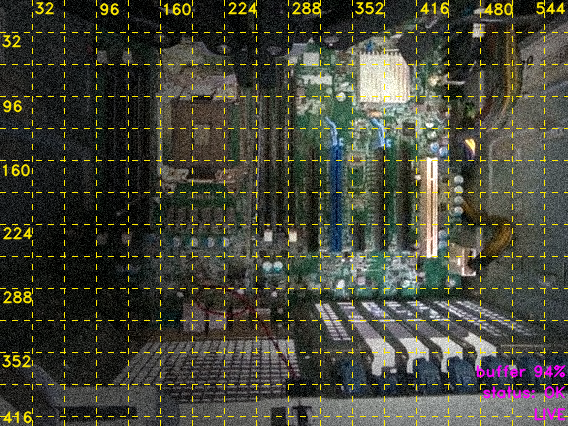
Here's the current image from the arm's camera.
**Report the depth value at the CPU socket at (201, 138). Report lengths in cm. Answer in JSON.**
{"value_cm": 30.1}

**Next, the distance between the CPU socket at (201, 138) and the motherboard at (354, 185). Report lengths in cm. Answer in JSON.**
{"value_cm": 14.1}

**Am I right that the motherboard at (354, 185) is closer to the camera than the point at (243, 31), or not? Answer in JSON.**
{"value": false}

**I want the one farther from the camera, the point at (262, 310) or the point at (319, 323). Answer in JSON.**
{"value": "point at (262, 310)"}

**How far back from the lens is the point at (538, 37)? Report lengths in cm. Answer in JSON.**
{"value_cm": 23.9}

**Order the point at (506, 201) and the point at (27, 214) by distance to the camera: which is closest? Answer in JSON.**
{"value": "point at (27, 214)"}

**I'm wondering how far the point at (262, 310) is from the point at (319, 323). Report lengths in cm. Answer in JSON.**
{"value_cm": 6.1}

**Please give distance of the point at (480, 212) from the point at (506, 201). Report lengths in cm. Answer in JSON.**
{"value_cm": 3.1}

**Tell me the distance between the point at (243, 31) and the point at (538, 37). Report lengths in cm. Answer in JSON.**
{"value_cm": 24.1}

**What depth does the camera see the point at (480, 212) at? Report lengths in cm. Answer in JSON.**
{"value_cm": 29.8}

